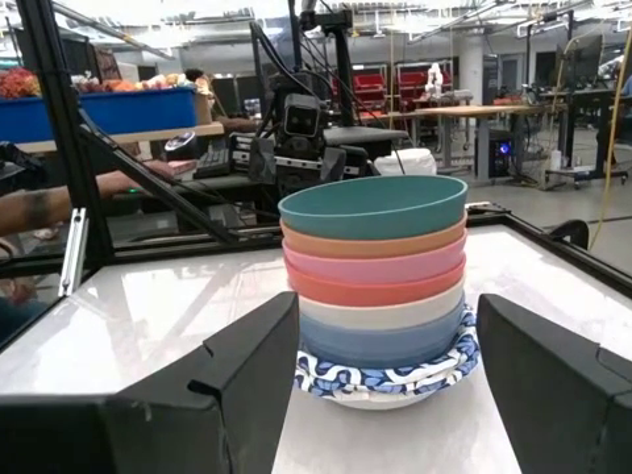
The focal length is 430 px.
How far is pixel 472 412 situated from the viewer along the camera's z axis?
343 mm

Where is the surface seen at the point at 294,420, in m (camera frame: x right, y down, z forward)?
(-0.018, 0.154, 0.358)

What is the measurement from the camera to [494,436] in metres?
0.32

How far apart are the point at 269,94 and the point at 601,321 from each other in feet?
1.65

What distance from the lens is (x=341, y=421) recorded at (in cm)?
35.0

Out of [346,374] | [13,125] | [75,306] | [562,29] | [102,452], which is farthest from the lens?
[562,29]

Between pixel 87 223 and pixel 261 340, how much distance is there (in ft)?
2.42

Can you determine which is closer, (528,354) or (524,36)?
(528,354)

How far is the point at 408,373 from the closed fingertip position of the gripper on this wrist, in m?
0.22

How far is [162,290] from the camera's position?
650mm

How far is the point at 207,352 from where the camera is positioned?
7.3cm

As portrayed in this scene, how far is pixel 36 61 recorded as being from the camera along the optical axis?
62.2 cm

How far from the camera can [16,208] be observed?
752 mm

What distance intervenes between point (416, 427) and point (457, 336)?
80 millimetres

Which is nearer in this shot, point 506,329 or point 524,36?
point 506,329

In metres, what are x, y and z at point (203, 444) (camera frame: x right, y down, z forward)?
(-0.014, 0.026, 0.054)

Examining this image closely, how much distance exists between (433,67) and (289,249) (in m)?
4.71

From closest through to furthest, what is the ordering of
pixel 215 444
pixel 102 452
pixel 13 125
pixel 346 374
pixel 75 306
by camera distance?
1. pixel 102 452
2. pixel 215 444
3. pixel 346 374
4. pixel 75 306
5. pixel 13 125

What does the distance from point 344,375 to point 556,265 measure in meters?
0.45

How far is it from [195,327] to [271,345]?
47.8 centimetres

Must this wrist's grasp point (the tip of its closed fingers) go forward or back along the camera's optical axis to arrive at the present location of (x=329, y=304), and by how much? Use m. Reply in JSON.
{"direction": "forward", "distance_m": 0.189}

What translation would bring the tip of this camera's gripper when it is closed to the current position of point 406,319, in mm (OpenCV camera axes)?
(46, 39, 189)

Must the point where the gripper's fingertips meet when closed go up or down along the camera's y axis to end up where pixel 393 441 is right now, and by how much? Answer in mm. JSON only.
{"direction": "down", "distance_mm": 139}

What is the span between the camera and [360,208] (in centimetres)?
39.2

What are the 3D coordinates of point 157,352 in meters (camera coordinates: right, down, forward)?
(-0.176, 0.129, 0.484)

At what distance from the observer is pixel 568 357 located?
6.7 cm

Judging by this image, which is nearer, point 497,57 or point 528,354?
point 528,354
